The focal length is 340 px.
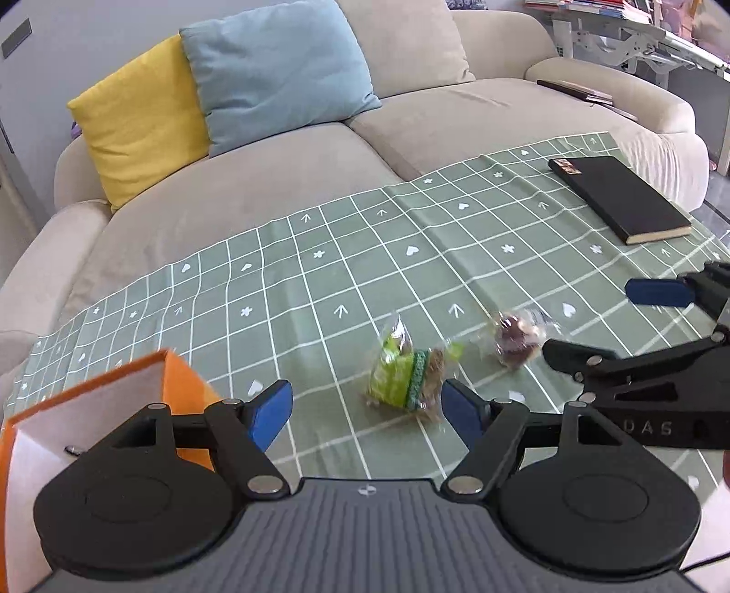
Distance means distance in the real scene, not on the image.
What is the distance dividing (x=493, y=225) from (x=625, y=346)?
0.201 metres

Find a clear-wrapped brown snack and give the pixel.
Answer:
(516, 340)

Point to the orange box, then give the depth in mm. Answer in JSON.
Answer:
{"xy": [183, 383], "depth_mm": 164}

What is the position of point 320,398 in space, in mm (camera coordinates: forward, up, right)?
(259, -74, -36)

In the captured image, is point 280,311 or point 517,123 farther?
point 517,123

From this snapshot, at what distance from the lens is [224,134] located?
27.68 inches

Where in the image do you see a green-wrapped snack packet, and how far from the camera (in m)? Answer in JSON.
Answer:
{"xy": [404, 372], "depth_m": 0.214}

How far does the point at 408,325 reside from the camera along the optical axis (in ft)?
0.958

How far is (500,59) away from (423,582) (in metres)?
1.299

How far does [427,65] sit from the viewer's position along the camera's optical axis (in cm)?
76.6

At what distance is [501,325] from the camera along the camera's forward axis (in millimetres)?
233

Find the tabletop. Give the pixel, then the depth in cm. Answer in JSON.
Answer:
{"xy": [320, 283], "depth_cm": 35.1}

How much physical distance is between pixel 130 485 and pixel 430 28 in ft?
3.614

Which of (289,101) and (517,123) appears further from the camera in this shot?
(289,101)

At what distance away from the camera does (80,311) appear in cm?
43.0

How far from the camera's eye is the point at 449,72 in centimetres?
79.0

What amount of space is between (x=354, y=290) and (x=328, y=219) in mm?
151

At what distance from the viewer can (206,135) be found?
0.734m

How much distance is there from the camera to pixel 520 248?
0.331m

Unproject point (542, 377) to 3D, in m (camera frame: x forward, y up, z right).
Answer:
(0.231, -0.056, 0.134)

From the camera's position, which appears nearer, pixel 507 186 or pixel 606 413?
pixel 606 413
